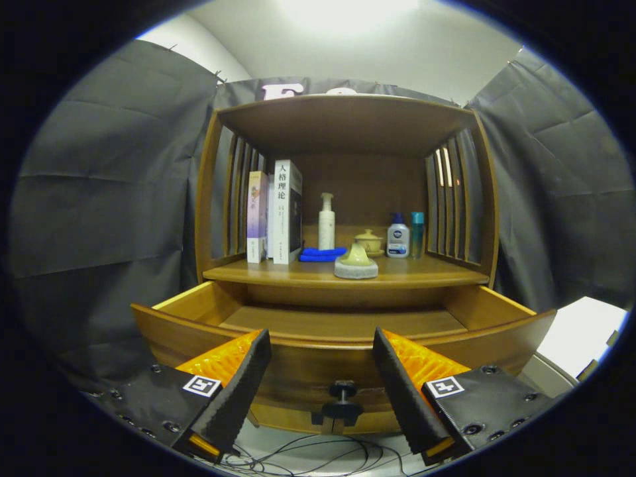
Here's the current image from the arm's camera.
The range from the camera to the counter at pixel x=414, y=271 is 38.6 cm.
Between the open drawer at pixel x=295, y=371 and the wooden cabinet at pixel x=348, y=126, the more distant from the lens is the wooden cabinet.
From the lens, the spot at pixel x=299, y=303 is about 48.3 cm away.
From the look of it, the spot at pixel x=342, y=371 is 13.6 cm from the camera.
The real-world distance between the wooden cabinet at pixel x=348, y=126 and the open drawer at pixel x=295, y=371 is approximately 54.0 cm.
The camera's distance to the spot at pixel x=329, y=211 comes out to 57.7 cm.
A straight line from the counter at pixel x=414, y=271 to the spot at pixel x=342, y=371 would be 30.4 cm long.
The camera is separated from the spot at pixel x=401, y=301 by 45.2 cm.
